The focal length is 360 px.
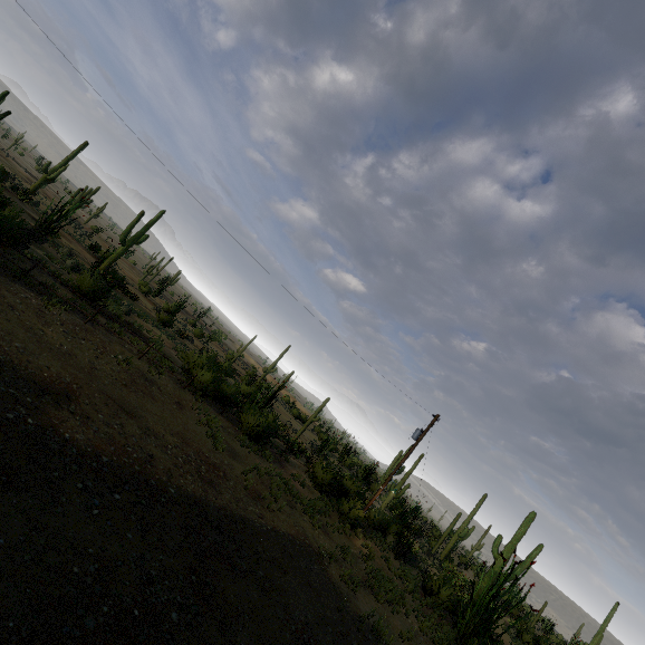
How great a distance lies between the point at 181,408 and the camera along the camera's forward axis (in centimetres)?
1462

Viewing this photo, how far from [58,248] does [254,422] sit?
2473 centimetres

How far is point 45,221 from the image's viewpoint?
30163 mm

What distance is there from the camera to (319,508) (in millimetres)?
18382

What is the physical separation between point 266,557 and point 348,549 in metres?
7.23

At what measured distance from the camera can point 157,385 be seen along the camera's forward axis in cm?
1474

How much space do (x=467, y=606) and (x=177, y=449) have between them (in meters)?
16.9

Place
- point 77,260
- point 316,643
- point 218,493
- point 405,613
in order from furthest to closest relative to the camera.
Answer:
point 77,260
point 405,613
point 218,493
point 316,643

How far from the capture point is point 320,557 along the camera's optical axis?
1274cm

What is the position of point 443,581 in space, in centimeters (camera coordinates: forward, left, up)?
(1959, -676, -1446)

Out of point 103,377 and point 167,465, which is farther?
point 103,377

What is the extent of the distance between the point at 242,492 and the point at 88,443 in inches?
251

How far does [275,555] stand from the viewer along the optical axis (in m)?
10.0

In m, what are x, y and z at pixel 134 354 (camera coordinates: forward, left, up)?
(15.97, 8.32, -1.44)

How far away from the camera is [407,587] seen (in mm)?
18367

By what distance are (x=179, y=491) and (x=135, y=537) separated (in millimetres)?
2697

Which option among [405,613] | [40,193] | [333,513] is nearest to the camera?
[405,613]

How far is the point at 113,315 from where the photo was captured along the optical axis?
21407 mm

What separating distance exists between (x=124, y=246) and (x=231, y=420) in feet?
59.7

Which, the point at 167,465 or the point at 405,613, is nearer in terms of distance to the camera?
the point at 167,465

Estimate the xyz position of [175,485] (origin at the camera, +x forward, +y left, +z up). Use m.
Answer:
(8.87, 3.62, -4.07)

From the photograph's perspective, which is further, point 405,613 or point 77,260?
point 77,260

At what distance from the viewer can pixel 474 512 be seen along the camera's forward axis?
42038 millimetres
